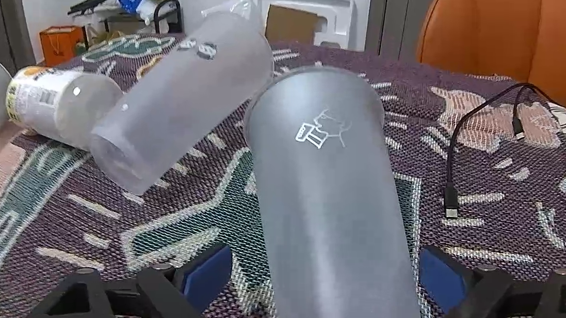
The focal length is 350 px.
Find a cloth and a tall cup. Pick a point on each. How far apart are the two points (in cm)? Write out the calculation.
Cloth: at (37, 213), depth: about 19.0 cm
Tall cup: at (343, 281), depth: about 11.3 cm
Gap in the image plane: about 21.0 cm
Depth gap = 19.0 - 11.3 = 7.7 cm
Total distance = sqrt(gap in the image plane^2 + depth gap^2) = sqrt(21.0^2 + 7.7^2) = 22.4 cm
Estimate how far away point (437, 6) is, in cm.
53.2
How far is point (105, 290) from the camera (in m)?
0.075
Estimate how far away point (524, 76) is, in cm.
59.5
